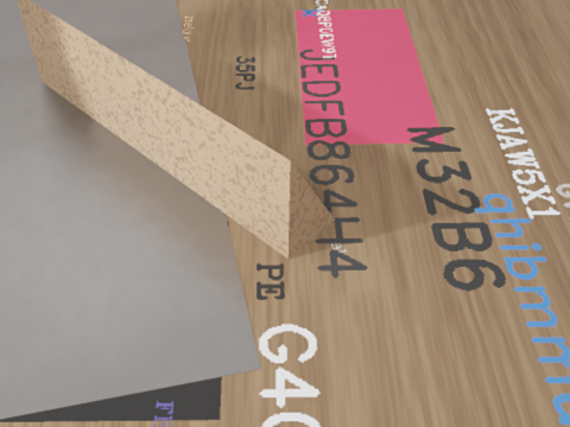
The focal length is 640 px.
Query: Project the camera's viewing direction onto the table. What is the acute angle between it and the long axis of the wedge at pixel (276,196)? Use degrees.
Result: 48
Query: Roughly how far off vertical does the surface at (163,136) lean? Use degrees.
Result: 0
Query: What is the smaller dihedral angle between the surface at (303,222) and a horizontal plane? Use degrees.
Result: 90
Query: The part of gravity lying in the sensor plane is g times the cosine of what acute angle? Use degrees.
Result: 46
